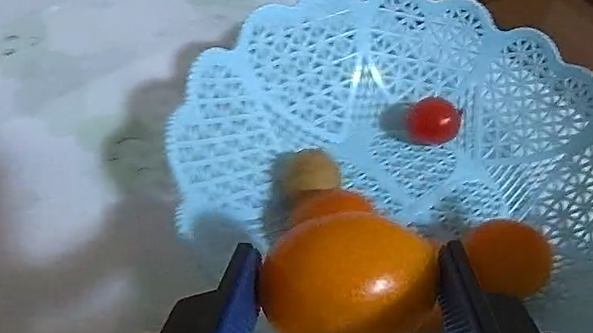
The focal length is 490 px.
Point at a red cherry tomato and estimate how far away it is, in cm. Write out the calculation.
Position in the image: (431, 119)
Edges: (404, 120), (461, 120)
Span in pixels = 461 − 404 = 57 px
Physical span ≈ 3.0 cm
Depth = focal length × physical span / span in pixels = 490 × 3.0 / 57 = 25.8 cm
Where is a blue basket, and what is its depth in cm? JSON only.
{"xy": [325, 69], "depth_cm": 25.2}
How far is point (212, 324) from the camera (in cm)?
8.2
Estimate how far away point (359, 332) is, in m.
0.102
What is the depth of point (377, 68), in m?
0.265
